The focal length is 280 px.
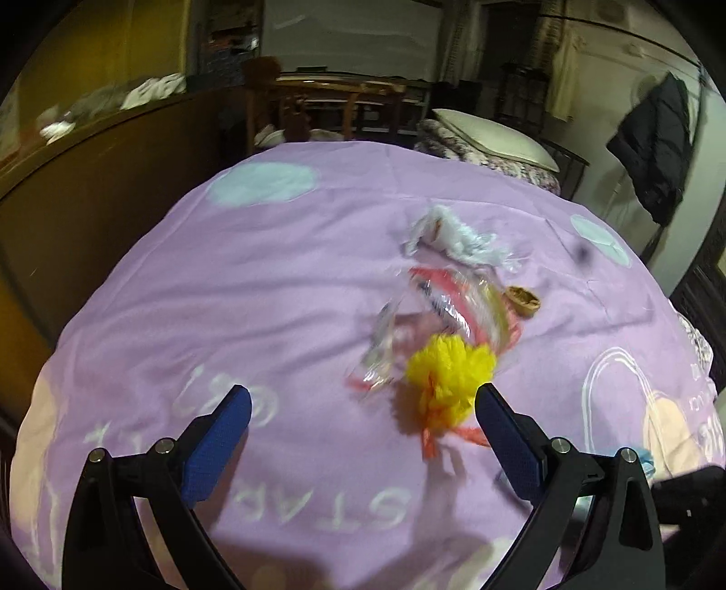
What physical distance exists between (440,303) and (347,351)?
63 mm

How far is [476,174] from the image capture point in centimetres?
45.3

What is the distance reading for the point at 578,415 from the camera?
14.5 centimetres

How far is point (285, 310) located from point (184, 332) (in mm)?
73

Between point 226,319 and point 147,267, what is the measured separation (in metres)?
0.121

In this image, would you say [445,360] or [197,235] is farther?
[197,235]

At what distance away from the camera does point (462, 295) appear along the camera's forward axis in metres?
0.148

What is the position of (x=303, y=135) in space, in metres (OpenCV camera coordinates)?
(-0.218, -0.619, 0.841)

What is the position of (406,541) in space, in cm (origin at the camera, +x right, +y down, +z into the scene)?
(2.0, 11.0, 9.7)

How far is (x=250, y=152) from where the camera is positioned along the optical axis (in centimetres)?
91.6

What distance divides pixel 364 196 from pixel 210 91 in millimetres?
958

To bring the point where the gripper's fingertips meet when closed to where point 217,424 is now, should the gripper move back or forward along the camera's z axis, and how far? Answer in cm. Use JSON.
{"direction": "back", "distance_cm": 5.0}

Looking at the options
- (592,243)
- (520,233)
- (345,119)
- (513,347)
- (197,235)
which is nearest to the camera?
(513,347)

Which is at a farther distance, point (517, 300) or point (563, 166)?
point (563, 166)

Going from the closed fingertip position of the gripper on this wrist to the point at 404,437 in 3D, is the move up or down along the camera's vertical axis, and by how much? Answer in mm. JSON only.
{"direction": "down", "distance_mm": 33}

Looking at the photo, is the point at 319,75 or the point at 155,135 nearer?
the point at 155,135

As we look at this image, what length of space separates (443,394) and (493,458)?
0.060 metres

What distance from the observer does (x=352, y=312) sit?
0.628ft

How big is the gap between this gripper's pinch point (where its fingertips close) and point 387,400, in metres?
0.028

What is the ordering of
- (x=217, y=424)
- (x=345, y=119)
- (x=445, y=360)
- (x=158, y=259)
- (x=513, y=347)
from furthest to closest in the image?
(x=345, y=119) > (x=158, y=259) > (x=513, y=347) > (x=445, y=360) > (x=217, y=424)

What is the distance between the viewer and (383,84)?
127.3 centimetres

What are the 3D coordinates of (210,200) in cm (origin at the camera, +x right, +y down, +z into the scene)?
(-19.2, -13.4, 29.2)

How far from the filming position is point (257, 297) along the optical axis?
0.189m

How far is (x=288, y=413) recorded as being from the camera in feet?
0.449

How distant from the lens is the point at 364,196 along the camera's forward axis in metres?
0.321

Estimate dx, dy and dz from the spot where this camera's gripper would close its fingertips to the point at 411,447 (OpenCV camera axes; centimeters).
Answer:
(2.5, 3.7, 0.1)

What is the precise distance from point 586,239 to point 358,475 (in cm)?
50.3
